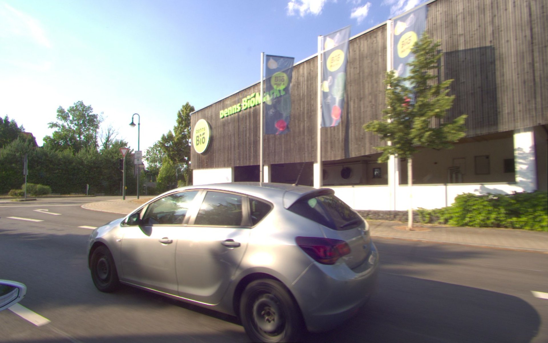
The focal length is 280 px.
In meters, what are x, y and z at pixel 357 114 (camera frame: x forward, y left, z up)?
(14.33, -4.23, 3.04)

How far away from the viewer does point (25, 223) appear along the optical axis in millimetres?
10233

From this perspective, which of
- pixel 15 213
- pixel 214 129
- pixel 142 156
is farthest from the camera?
pixel 214 129

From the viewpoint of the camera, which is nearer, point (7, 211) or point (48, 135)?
point (7, 211)

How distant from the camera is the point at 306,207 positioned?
2.54 m

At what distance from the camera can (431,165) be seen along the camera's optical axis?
17.5 meters

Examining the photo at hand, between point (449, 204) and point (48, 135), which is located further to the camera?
point (48, 135)

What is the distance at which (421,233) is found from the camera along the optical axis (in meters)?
8.13

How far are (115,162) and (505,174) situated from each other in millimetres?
44092

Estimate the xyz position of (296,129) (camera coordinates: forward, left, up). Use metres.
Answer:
(17.47, -1.41, 2.82)

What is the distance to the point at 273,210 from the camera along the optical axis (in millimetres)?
2776

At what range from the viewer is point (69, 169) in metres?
38.6

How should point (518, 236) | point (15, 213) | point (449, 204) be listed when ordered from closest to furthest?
point (518, 236) < point (449, 204) < point (15, 213)

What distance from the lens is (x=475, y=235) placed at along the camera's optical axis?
7.69 meters

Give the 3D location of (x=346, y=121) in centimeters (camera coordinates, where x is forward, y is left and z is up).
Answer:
(1479, -379, 282)

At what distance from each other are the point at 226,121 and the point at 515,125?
61.3 feet

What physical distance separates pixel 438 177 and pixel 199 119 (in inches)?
812

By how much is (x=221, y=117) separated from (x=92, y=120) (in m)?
51.6

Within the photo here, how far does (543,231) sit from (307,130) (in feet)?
36.9

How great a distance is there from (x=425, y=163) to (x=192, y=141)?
20655 millimetres

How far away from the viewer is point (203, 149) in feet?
84.2

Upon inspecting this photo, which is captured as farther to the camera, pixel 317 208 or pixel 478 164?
pixel 478 164

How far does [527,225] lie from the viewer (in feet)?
27.2
